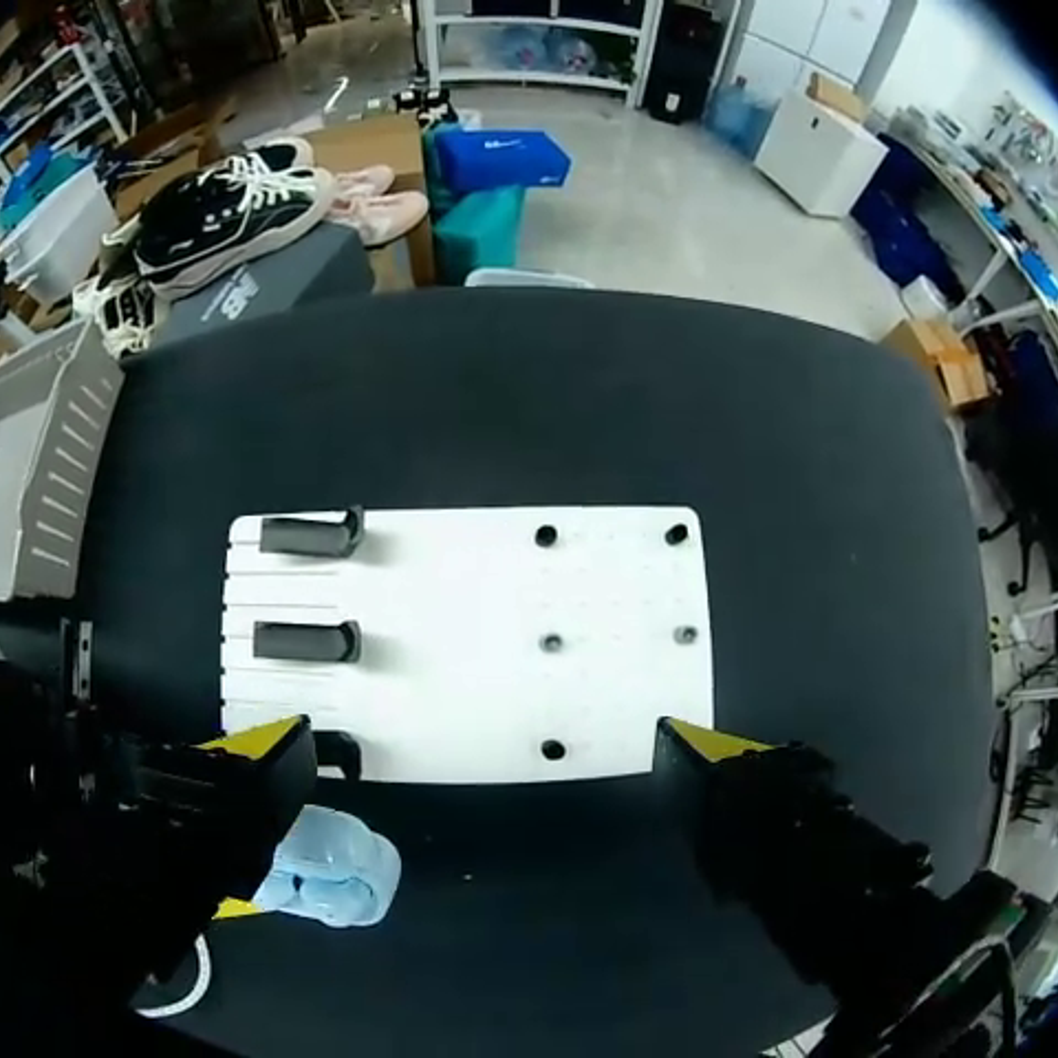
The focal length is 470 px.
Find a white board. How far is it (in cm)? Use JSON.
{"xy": [459, 693], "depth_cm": 24.8}
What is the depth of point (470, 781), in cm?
23.7
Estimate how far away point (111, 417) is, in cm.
30.8
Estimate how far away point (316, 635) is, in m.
0.231
